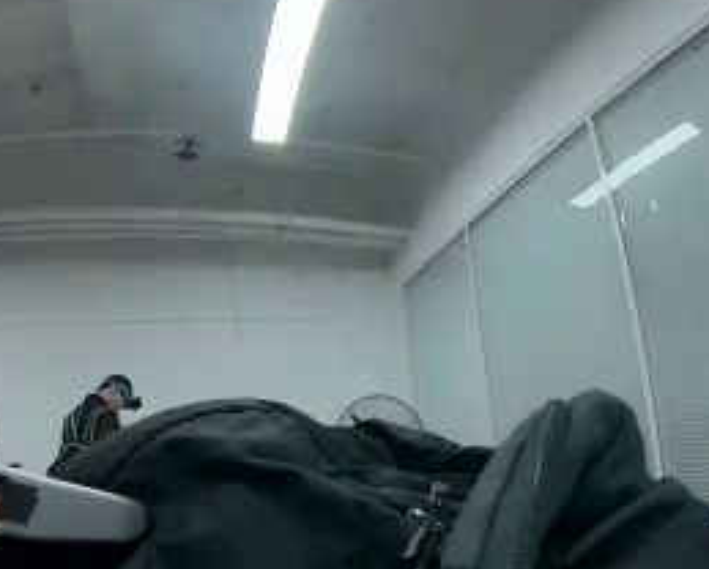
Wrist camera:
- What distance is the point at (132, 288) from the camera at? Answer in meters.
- 3.38 m
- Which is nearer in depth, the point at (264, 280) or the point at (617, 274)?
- the point at (617, 274)
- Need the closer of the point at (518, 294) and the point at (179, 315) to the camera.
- the point at (518, 294)
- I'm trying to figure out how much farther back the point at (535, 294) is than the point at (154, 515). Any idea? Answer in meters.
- 1.70 m
